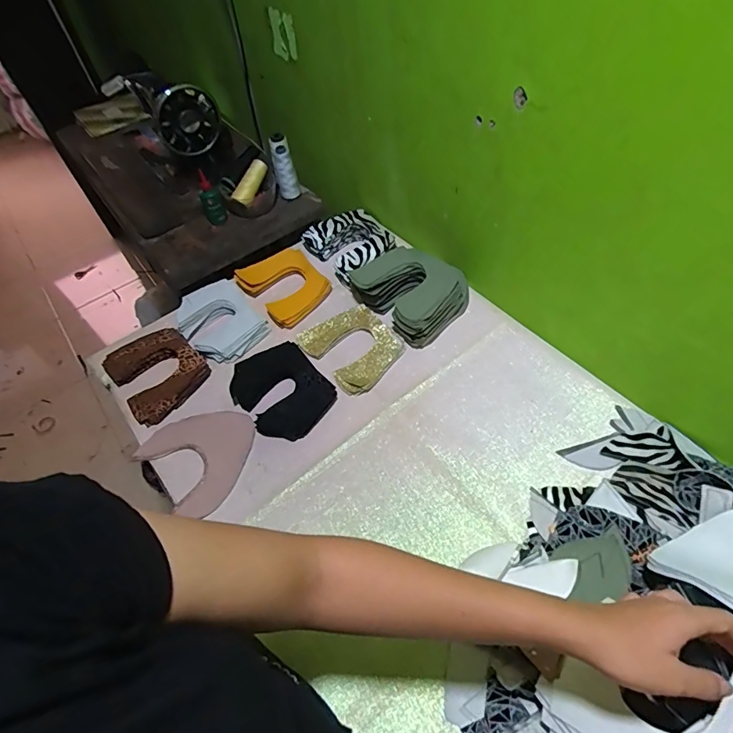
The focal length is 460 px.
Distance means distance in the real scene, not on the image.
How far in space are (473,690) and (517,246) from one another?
22.53 inches

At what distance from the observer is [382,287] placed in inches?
31.45

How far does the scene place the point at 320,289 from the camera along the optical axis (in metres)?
0.862

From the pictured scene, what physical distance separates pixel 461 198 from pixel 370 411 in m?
0.377

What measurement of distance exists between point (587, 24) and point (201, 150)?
85.7 centimetres

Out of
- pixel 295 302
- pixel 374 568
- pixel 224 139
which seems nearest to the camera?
pixel 374 568

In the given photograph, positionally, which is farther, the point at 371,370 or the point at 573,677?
the point at 371,370

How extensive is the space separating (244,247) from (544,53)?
0.695 meters

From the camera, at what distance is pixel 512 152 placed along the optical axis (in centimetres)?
62.0

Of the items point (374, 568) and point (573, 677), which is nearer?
point (374, 568)

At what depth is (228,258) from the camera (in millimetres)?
1013

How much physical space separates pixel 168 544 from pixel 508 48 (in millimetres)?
609

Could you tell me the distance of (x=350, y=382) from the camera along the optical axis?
73.1 centimetres

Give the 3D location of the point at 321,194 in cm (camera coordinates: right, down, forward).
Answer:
(-10.4, -40.0, 106.6)

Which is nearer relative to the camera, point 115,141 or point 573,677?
point 573,677

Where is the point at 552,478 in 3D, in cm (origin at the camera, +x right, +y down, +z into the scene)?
(24.9, 14.9, 61.7)

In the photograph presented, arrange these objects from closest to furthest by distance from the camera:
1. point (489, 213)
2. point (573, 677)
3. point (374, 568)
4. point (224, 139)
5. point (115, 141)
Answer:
point (374, 568), point (573, 677), point (489, 213), point (224, 139), point (115, 141)

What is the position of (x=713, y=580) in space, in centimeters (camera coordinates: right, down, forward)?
(32.4, 19.9, 43.3)

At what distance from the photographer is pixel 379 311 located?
81.7cm

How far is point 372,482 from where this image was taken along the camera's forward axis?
0.637 meters

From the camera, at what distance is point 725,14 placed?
0.381 m

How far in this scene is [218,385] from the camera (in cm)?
74.2

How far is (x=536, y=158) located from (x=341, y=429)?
45.8 centimetres
